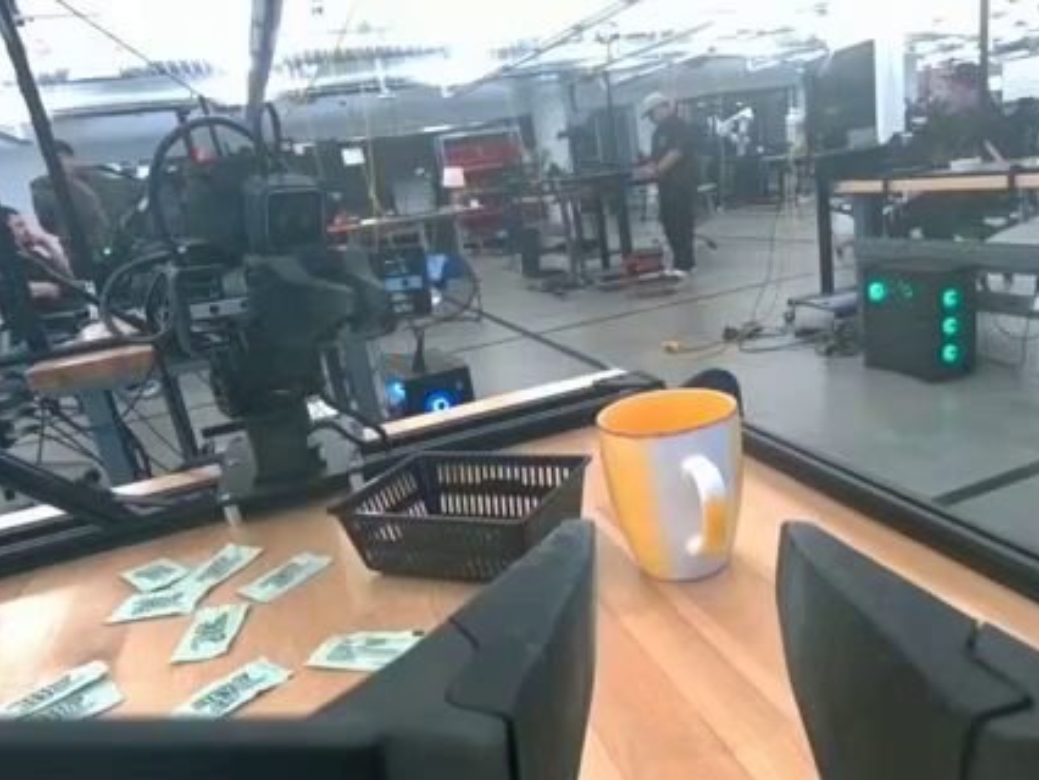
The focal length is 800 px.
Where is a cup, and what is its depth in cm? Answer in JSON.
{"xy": [671, 437], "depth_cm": 44.7}
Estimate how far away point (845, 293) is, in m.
3.998
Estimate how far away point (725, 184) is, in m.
5.031
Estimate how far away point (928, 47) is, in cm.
346.4
